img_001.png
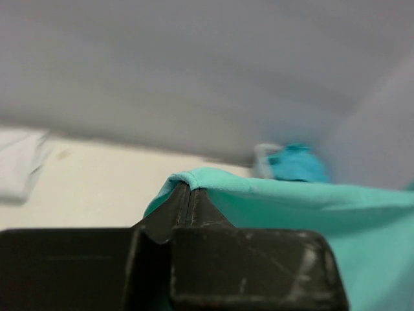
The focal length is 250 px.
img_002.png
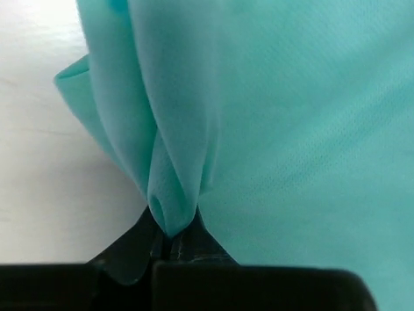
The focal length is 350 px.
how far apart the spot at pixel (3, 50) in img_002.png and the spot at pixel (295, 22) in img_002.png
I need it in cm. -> ~12.4 centimetres
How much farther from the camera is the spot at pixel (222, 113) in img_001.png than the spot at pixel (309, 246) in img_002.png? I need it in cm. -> 62.6 centimetres
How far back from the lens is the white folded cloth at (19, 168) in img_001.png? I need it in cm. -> ~58.4 centimetres
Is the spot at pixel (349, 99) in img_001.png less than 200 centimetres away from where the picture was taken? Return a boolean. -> true
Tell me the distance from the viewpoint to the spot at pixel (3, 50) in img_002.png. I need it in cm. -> ~14.5 centimetres
